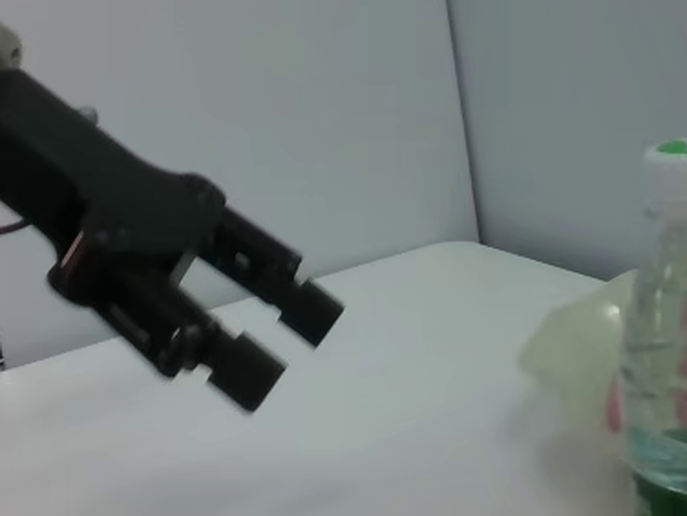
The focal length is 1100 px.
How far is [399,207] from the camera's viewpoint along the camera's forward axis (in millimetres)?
952

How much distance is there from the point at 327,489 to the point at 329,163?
0.407m

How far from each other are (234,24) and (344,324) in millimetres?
252

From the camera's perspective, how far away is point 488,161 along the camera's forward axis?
94.4cm

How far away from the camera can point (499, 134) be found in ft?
3.003

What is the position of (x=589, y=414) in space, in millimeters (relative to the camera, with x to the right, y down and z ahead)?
(110, 70, 497)

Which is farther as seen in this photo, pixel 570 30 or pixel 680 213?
pixel 570 30

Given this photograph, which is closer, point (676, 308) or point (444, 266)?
point (676, 308)

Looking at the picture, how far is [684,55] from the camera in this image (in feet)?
2.235

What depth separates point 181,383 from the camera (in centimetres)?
73.3

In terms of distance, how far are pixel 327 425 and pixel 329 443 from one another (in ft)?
0.084

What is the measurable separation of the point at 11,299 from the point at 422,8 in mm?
404

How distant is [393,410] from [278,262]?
0.200m

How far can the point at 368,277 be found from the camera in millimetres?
899

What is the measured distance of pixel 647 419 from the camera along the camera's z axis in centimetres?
33.7

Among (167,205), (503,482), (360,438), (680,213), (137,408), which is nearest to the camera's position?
(680,213)

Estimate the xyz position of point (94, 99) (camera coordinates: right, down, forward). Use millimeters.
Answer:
(-184, -117, 820)

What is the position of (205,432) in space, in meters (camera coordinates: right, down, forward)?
(-0.079, 0.100, 0.647)

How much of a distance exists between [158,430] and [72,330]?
0.217 meters

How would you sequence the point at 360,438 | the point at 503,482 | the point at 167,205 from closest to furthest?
the point at 167,205, the point at 503,482, the point at 360,438

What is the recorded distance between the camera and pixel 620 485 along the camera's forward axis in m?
0.512

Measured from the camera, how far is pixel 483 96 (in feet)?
3.026
